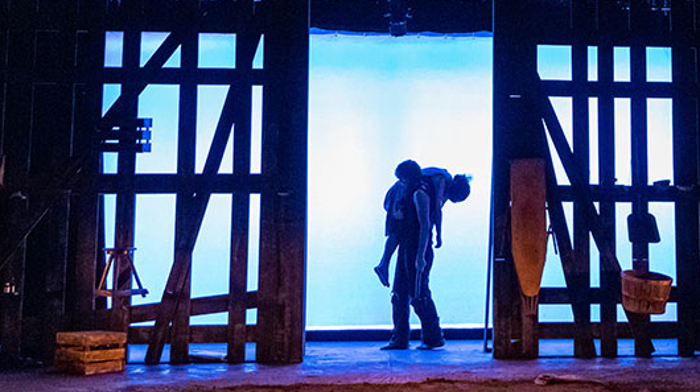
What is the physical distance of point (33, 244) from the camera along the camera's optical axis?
423 inches

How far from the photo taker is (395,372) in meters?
9.04

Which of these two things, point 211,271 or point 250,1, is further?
point 211,271

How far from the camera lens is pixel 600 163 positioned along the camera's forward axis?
10.4 meters

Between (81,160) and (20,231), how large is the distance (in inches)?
37.2

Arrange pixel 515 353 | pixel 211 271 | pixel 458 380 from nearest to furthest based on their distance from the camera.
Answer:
1. pixel 458 380
2. pixel 515 353
3. pixel 211 271

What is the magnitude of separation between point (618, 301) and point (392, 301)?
9.02 feet

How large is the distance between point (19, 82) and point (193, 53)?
1850 millimetres

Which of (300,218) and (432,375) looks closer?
(432,375)

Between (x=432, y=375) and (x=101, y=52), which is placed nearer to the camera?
(x=432, y=375)

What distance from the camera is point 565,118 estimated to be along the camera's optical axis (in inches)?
421

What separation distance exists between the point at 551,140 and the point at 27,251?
586cm

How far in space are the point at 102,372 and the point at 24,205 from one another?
2241 millimetres

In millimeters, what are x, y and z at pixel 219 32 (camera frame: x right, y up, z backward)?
(-1446, 1861, -10822)

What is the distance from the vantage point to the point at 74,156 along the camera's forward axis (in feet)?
34.7

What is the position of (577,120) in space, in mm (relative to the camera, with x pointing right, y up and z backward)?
(2587, 854, -10370)

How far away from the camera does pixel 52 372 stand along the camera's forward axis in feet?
31.7

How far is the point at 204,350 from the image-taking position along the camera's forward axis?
11396mm

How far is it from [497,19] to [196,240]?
13.5 ft

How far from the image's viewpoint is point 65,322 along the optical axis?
1050 centimetres

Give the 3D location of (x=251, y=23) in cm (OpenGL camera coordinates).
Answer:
(-108, 195, -1067)

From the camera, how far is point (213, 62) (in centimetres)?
1266

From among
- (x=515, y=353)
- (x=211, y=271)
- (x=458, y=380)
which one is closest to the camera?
(x=458, y=380)
